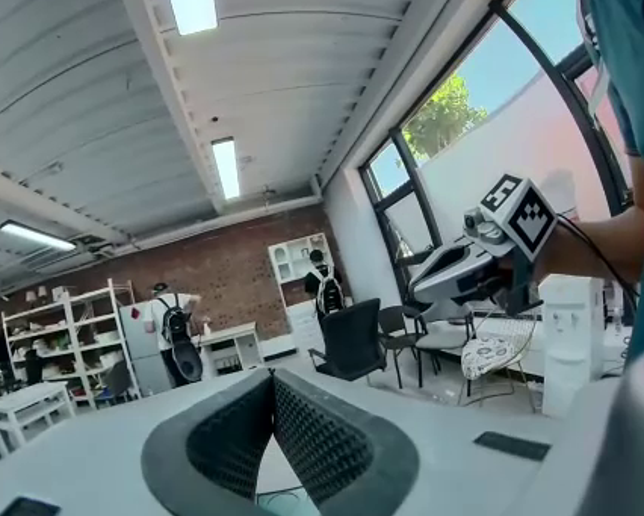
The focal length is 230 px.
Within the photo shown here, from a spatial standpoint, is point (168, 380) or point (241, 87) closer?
point (241, 87)

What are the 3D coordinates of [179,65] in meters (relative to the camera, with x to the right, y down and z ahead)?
(-1.061, -1.577, 1.263)

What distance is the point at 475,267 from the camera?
0.878 ft

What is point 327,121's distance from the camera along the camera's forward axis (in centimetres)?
289.3

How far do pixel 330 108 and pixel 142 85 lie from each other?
6.993ft

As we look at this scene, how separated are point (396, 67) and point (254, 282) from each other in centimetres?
404.8

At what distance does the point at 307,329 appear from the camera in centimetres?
428.1

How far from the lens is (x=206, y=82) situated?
155.7 cm

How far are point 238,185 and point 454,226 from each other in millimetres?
2838

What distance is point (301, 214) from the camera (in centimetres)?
482.9

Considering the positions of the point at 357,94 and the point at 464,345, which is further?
the point at 357,94

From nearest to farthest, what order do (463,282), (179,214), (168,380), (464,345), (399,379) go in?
(463,282) < (464,345) < (399,379) < (168,380) < (179,214)

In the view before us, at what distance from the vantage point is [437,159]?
2.611m

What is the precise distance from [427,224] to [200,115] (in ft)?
9.843

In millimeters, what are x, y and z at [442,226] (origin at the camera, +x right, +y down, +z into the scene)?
(1574, -405, 2903)

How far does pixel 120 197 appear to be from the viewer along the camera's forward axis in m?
2.455

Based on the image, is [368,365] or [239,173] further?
[239,173]

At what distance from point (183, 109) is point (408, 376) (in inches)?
142.81

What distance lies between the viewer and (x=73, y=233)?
8.128 feet

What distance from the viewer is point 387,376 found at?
2677 mm

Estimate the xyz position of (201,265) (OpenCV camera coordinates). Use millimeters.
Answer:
(-2350, 153, 4062)

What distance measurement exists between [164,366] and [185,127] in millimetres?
3633

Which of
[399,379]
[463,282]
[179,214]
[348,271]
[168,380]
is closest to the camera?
[463,282]
